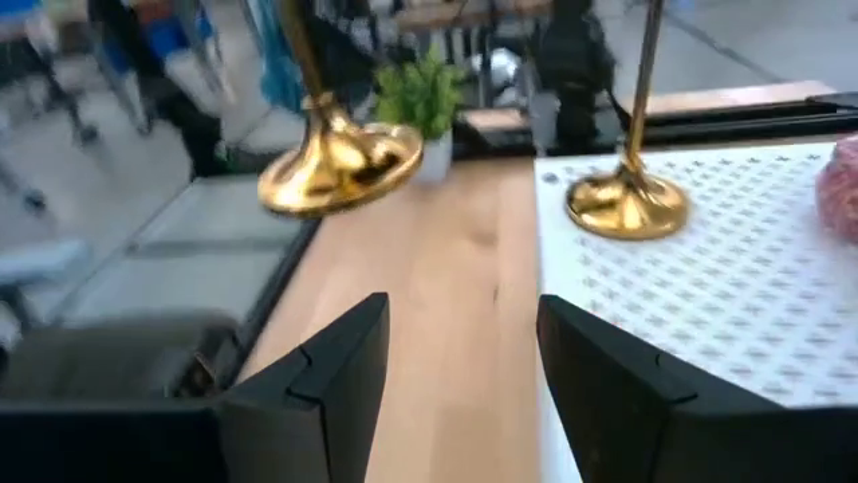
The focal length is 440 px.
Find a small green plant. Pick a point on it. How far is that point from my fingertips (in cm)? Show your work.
Where the fingertips would meet: at (469, 313), depth ≈ 10.9 cm
Small green plant: at (421, 93), depth ≈ 54.6 cm
Forward = object depth - fingertip depth = 54.6 - 10.9 = 43.7 cm
Right of the fingertips ≈ -1.8 cm
Down from the fingertips ≈ -20.2 cm
Straight-line distance = √(forward² + right² + down²) = √(43.7² + (-1.8)² + (-20.2)²) = 48.2 cm
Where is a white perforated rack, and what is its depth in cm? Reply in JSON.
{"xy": [733, 293], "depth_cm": 18.4}
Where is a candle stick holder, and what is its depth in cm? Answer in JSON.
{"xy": [626, 205], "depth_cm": 23.6}
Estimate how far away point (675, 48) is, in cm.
321.5
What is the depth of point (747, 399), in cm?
6.0
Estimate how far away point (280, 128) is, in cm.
308.4
